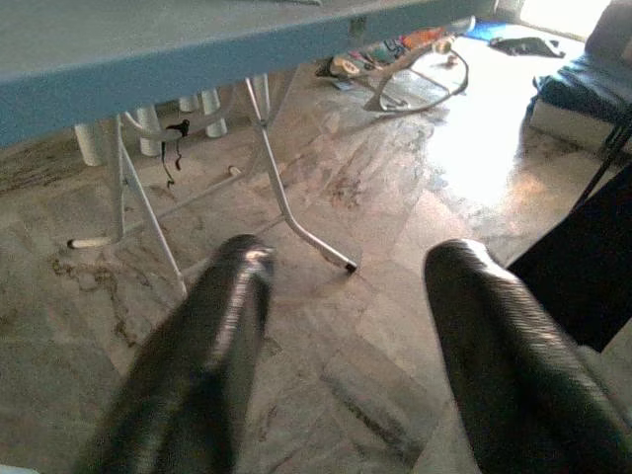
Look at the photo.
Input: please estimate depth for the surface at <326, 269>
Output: Roughly 111.4 centimeters from the viewpoint.
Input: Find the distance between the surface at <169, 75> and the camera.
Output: I'd say 29.8 centimeters.
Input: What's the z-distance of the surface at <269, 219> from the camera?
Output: 123.2 centimeters, roughly.
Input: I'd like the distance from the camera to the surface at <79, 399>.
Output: I'd say 82.2 centimeters.
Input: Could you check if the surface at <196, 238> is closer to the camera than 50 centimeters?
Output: no
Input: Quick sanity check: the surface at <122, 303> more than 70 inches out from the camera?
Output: no
